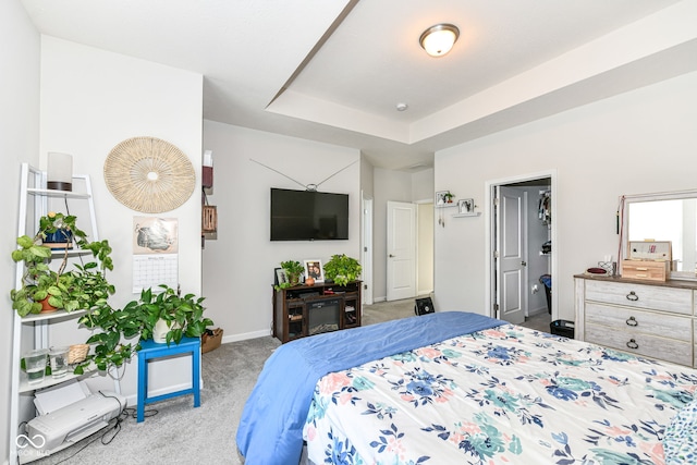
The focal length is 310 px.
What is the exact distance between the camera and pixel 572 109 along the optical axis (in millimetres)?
3131

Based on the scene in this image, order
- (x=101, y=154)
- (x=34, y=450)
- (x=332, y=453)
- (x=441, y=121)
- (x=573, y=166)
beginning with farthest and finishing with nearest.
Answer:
(x=441, y=121) > (x=573, y=166) > (x=101, y=154) > (x=34, y=450) > (x=332, y=453)

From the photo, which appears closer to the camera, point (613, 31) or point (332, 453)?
point (332, 453)

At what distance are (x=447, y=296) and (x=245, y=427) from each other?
344 centimetres

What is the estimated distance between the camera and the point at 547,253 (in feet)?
15.9

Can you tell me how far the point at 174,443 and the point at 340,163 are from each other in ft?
11.6

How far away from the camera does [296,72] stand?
2871 mm

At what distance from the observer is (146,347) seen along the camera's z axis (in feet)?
6.90

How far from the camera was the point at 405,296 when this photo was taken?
19.6ft

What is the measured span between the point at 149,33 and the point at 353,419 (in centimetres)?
259

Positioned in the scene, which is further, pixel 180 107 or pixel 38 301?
pixel 180 107

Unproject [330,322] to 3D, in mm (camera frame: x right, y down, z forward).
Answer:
(-225, 1129, 3816)

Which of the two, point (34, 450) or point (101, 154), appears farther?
point (101, 154)

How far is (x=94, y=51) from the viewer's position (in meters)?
2.19

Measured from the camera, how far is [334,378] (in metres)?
1.27

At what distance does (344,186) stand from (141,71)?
2.69 meters

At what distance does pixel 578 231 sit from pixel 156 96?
13.3 feet

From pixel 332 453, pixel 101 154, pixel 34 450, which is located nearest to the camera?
pixel 332 453

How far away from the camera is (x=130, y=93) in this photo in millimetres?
2287

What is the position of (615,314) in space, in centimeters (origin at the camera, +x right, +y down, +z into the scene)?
(218, 67, 249)

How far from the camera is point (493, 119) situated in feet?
11.0

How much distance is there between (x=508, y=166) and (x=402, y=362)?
315 cm

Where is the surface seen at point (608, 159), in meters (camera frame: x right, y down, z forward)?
(2.47, -0.70, 2.91)
